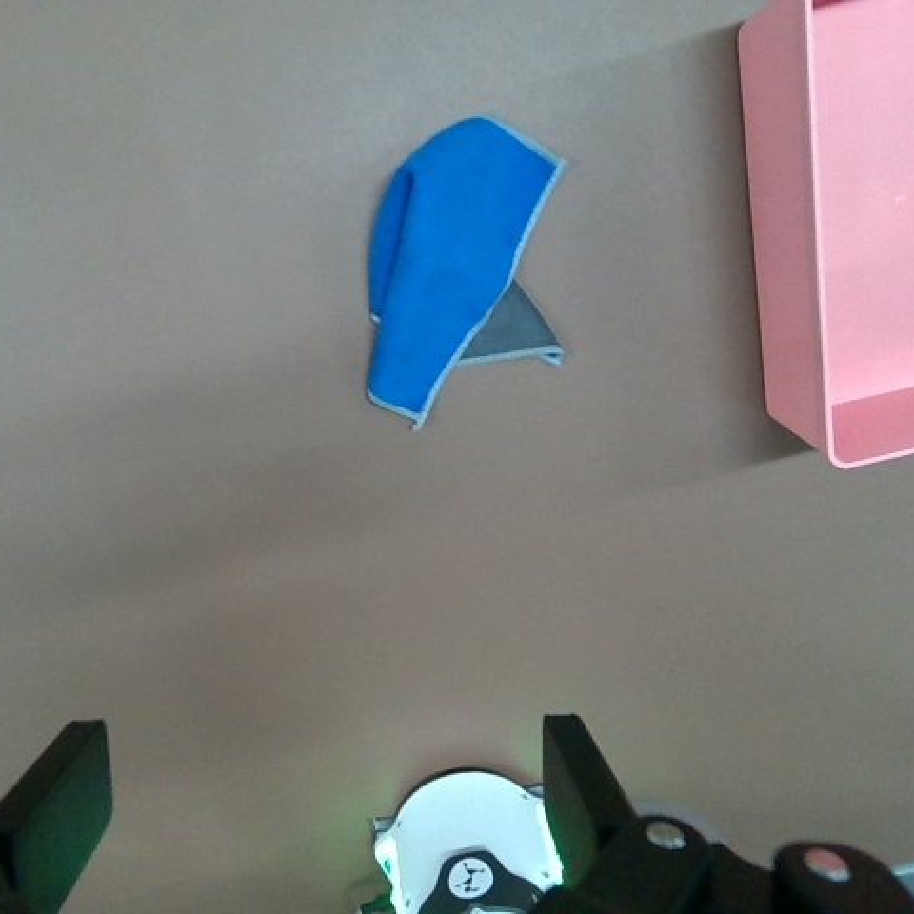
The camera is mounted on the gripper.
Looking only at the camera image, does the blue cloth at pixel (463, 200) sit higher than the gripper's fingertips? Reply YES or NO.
YES
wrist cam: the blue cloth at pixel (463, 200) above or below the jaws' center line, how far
8.0 in up
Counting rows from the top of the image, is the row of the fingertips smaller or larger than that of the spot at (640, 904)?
smaller
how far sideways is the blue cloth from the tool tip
3.0 in to the right
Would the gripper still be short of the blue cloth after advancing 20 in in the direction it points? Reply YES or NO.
NO
